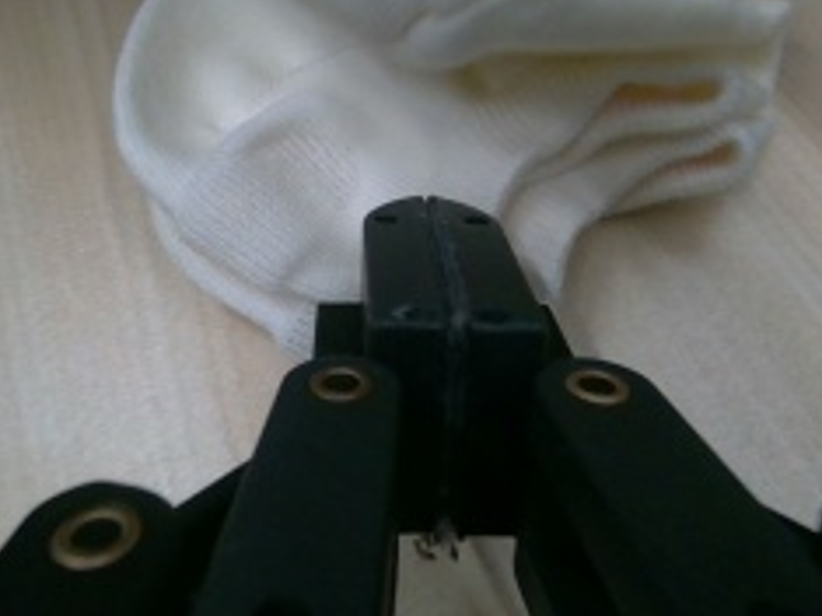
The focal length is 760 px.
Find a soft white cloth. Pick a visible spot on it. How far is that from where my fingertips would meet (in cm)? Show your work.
Where the fingertips would meet: at (408, 247), depth ~ 11.2 cm
Soft white cloth: at (547, 124), depth ~ 10.1 cm
Forward = object depth - fingertip depth = 10.1 - 11.2 = -1.1 cm
Right of the fingertips ~ 1.8 cm
Down from the fingertips ~ -1.7 cm
Total distance = sqrt(forward**2 + right**2 + down**2) = sqrt((-1.1)**2 + 1.8**2 + (-1.7)**2) = 2.7 cm
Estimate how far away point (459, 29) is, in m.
0.08
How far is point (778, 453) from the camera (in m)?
0.10
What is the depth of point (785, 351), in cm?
10.6
